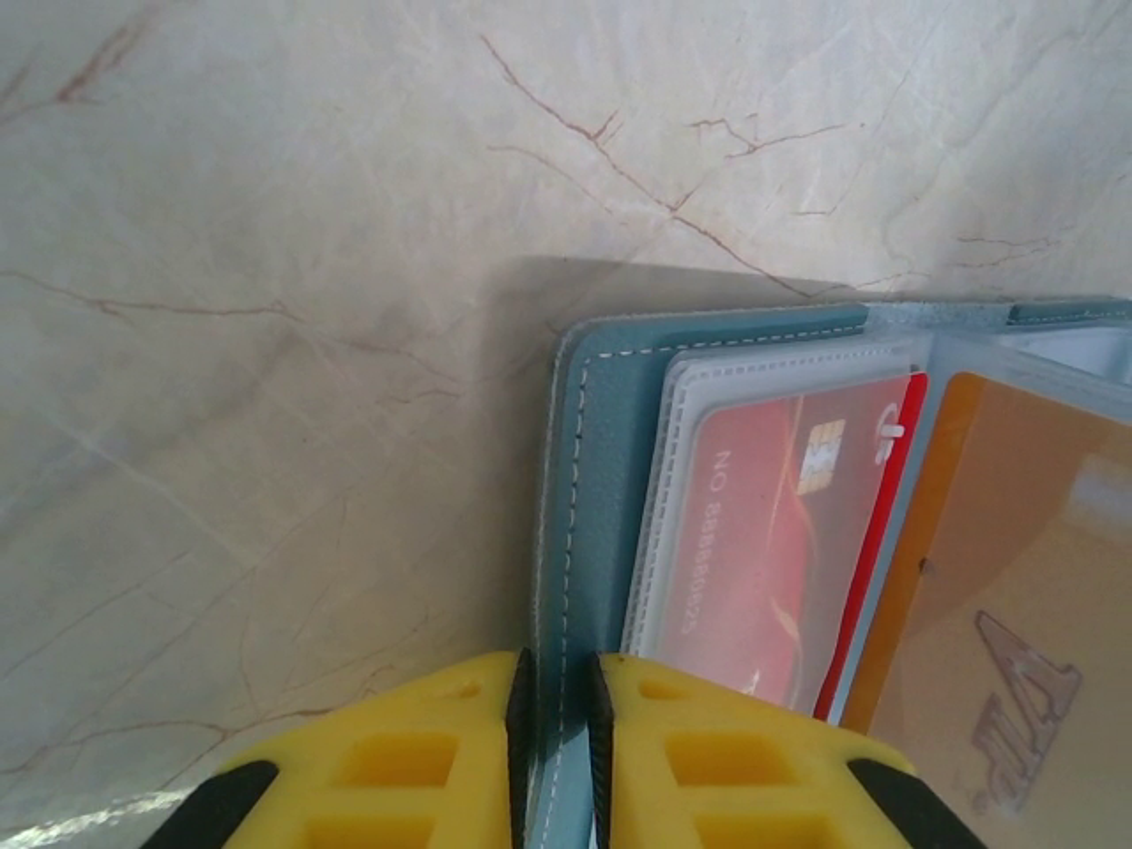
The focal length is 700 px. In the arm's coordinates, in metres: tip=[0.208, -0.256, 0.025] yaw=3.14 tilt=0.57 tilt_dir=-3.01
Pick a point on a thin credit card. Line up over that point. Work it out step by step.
Thin credit card: pixel (787, 469)
Spot straight below the gripper: (561, 689)
Offset right in the picture ≈ 0.034 m
Offset up in the picture ≈ 0.026 m
Picture right, in the arm's axes = (cos(yaw), sin(yaw)) = (cos(3.14), sin(3.14)) = (-1.000, 0.002)
Picture up, in the arm's axes = (-sin(yaw), cos(yaw)) = (-0.002, -1.000)
Move = offset right × picture right + offset up × picture up = 0.034 × (-1.000, 0.002) + 0.026 × (-0.002, -1.000) = (-0.034, -0.026) m
New position = tip + move = (0.208, -0.256) + (-0.034, -0.026) = (0.174, -0.282) m
Length of the move = √((-0.034)² + (-0.026)²) = 0.043 m
Lined up already (within 0.02 m)? 0.043 ≥ 0.02, so no
